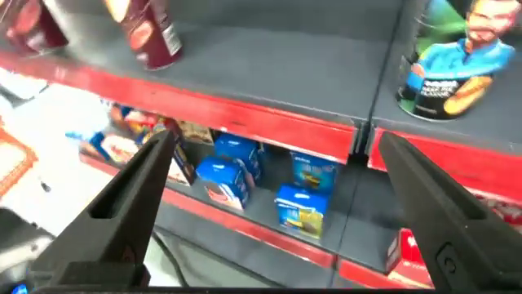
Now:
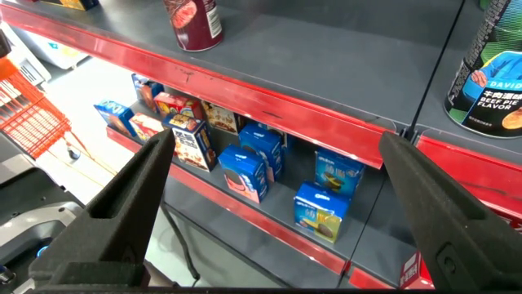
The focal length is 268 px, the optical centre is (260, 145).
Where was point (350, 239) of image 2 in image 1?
[334, 233]
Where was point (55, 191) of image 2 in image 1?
[25, 229]
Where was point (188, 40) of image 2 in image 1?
[147, 60]
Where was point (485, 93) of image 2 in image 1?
[425, 83]
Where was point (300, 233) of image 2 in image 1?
[286, 233]
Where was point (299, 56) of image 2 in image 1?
[259, 65]
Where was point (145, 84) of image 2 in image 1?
[114, 106]
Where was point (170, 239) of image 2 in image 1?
[160, 260]
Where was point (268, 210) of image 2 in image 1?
[253, 215]
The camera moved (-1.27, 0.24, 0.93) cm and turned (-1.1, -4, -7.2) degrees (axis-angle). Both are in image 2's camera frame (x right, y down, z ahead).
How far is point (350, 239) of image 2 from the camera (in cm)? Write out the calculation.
In image 1: (334, 233)
Lens distortion: small
Corrected for the turn = (334, 233) rotated by (1.1, 4, 7.2) degrees = (342, 239)
Disparity in x = 342 − 350 = -8 px, too small to triangulate
Depth ≈ 59.0 cm
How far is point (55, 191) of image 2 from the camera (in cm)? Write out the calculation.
In image 1: (25, 229)
Lens distortion: small
Corrected for the turn = (25, 229) rotated by (1.1, 4, 7.2) degrees = (50, 192)
Disparity in x = 50 − 55 = -5 px, too small to triangulate
Depth ≈ 38.7 cm
